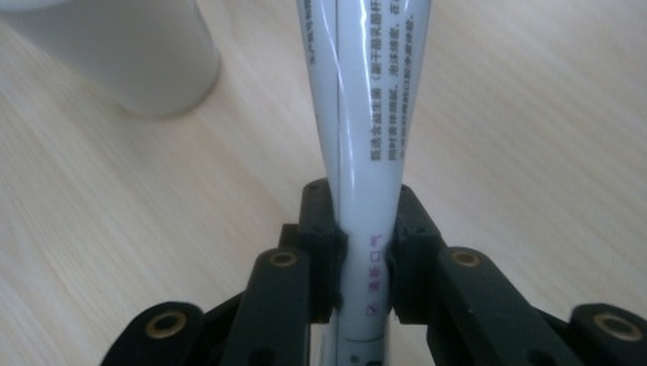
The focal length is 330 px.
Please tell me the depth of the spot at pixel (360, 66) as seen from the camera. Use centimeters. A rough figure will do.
The depth is 7 centimeters.
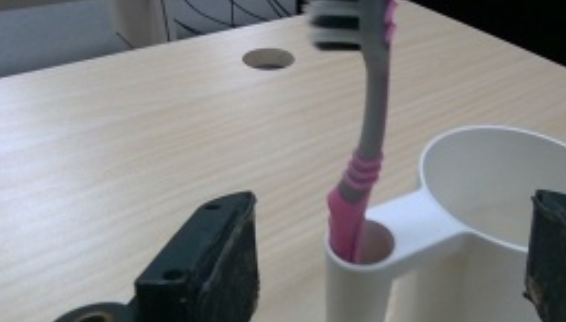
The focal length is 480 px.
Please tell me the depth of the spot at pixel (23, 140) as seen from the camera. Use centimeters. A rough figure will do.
The depth is 36 centimeters.
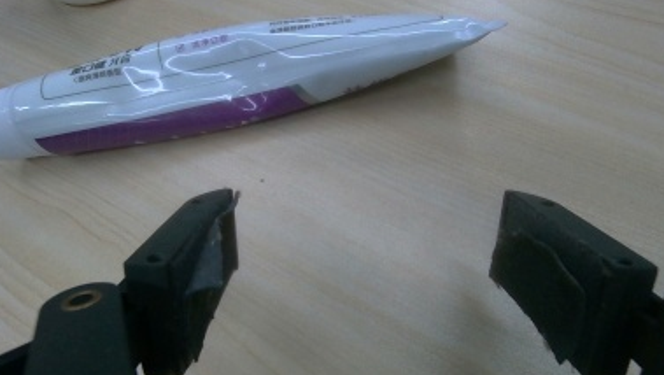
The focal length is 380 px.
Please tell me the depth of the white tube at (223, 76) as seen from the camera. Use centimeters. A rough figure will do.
The depth is 14 centimeters.
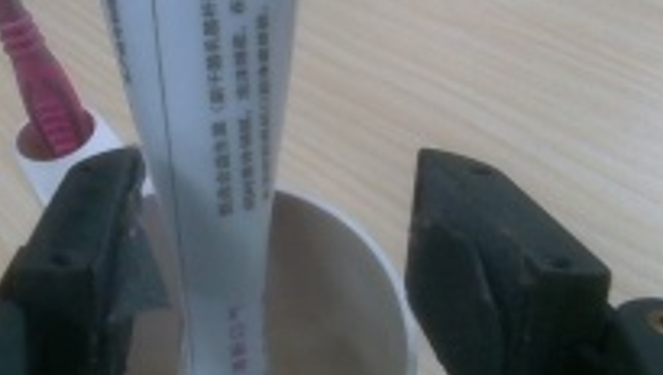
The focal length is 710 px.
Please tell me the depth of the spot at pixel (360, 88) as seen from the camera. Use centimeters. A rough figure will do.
The depth is 32 centimeters.
